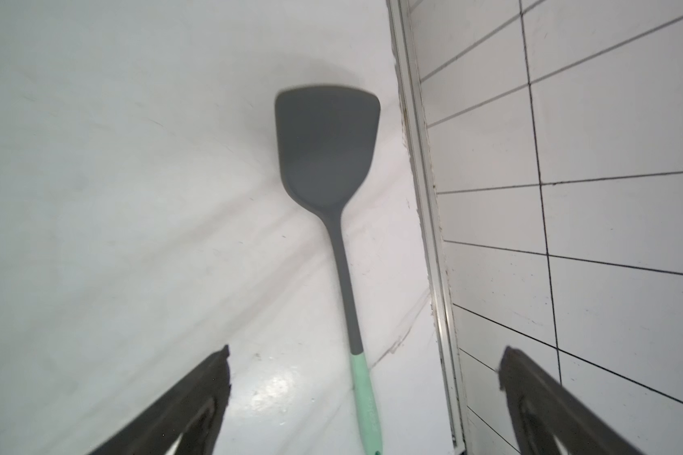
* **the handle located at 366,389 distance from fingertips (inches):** 7.1
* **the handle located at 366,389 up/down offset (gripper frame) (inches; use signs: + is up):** -6.1
